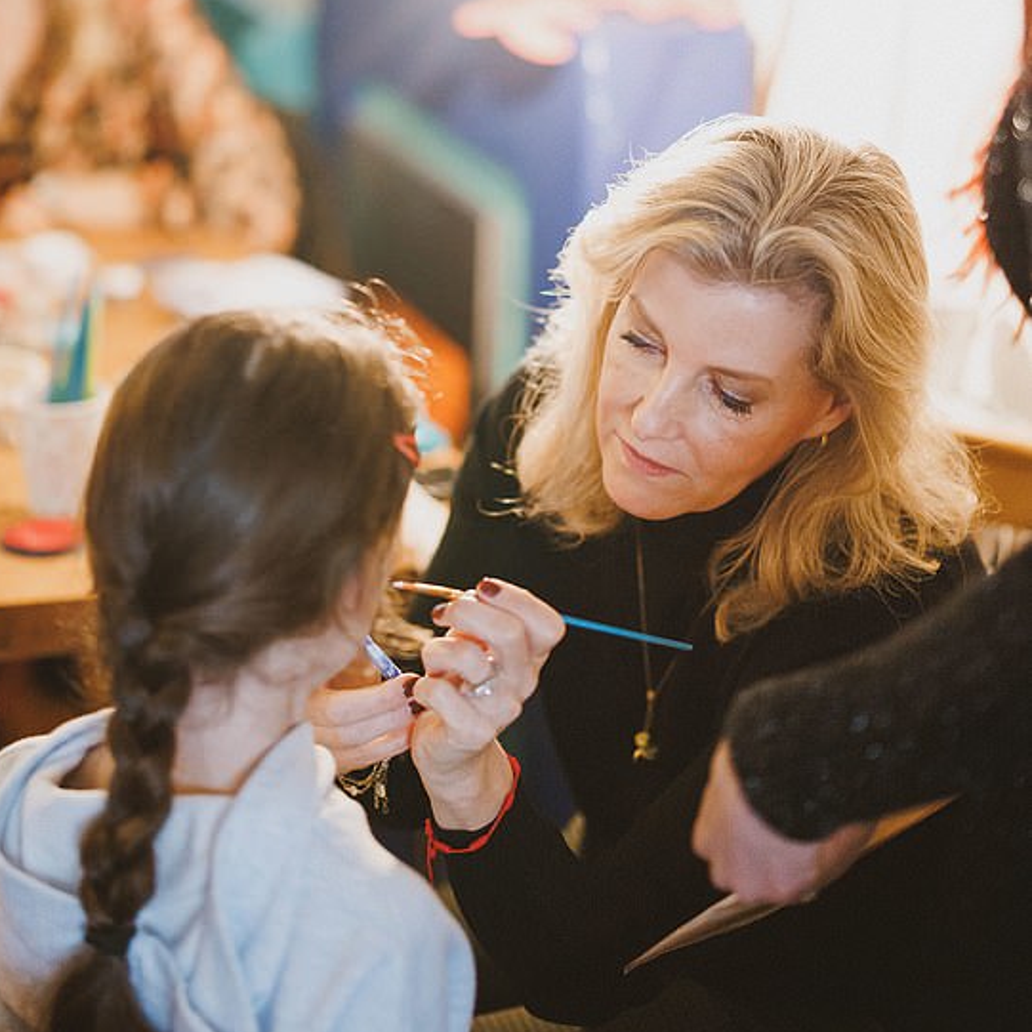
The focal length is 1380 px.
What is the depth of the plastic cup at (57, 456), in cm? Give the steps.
Opposite edges: (62, 403), (63, 517)
True span ≈ 14.7 cm
Apparent span = √((63 − 62)² + (517 − 403)²) = 114 px
Distance from the camera = focal length × true span ÷ apparent span = 1380 × 14.7 ÷ 114 = 177.9 cm
